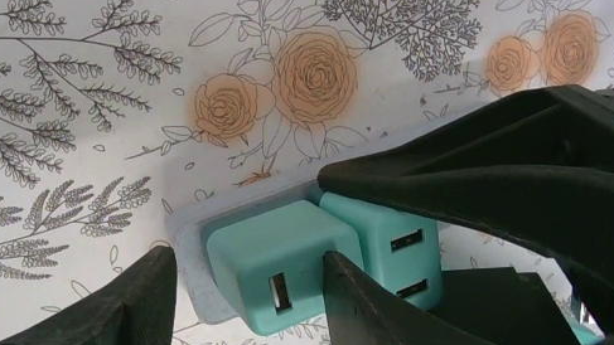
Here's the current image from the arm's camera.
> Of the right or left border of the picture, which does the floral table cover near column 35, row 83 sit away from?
right
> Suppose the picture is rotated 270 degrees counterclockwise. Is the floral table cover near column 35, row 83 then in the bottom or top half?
top
